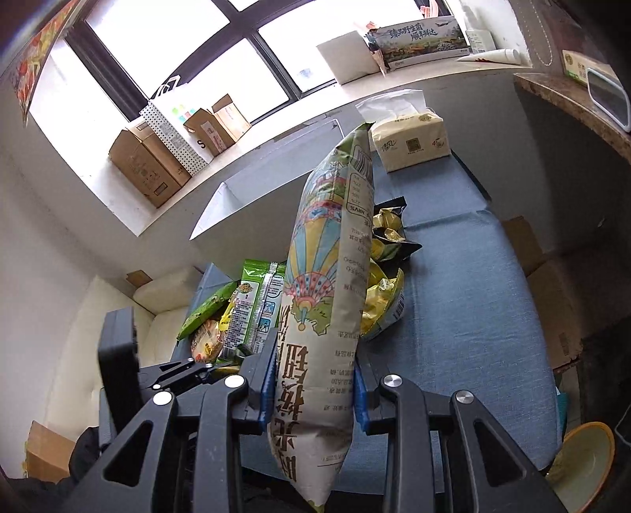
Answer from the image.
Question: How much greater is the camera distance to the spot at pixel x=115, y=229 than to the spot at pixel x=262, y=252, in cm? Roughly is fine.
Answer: 45 cm

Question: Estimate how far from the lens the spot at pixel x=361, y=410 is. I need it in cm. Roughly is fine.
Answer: 7 cm

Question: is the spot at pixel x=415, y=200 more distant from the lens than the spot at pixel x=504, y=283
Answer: Yes

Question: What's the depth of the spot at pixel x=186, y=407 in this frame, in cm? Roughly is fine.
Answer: 6 cm

